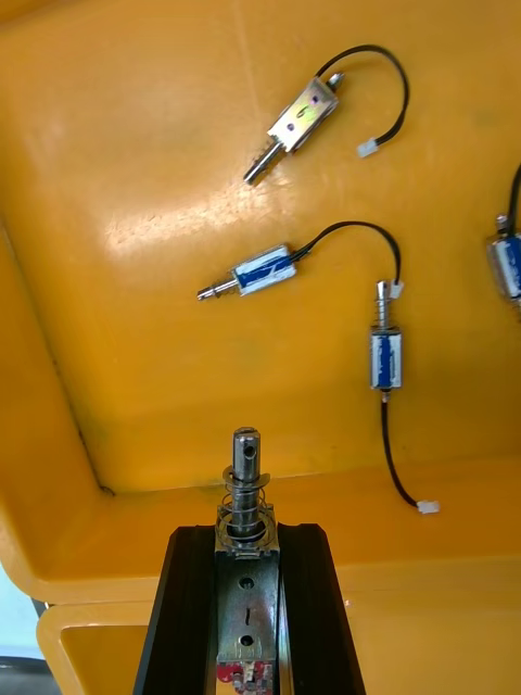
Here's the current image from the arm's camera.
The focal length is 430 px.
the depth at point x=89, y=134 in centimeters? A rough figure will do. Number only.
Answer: 22
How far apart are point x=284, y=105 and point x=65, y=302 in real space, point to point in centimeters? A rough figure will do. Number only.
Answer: 16
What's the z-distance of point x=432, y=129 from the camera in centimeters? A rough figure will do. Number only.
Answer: 19
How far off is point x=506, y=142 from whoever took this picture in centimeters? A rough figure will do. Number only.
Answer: 19
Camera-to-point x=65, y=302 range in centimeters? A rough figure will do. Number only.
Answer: 25
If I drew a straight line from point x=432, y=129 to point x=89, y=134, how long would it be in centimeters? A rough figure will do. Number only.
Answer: 17
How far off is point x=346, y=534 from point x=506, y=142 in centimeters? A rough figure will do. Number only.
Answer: 19
